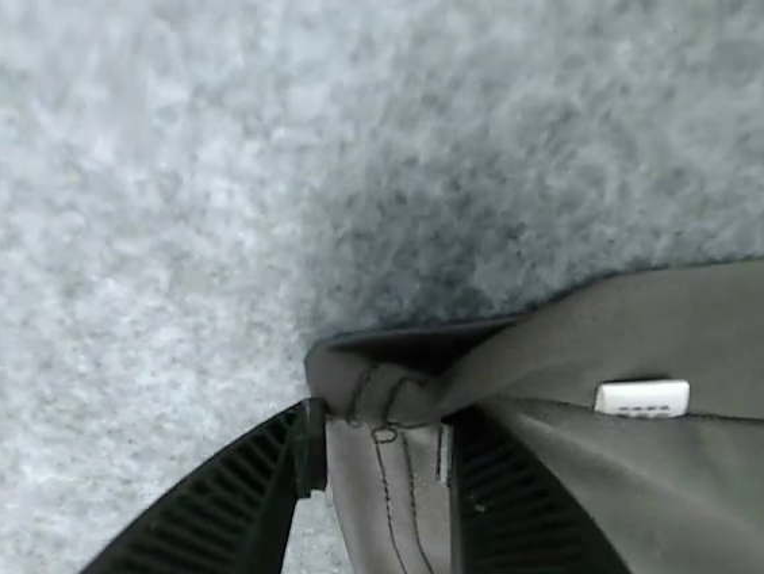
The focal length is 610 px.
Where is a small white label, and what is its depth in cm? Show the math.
Position in the image: (641, 395)
Opposite edges: (595, 398), (688, 398)
Apparent span = 688 − 595 = 93 px
Actual span ≈ 1.8 cm
Depth = focal length × actual span / apparent span = 610 × 1.8 / 93 = 11.8 cm
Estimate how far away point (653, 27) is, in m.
0.086
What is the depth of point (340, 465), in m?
0.128
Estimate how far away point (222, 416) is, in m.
0.127
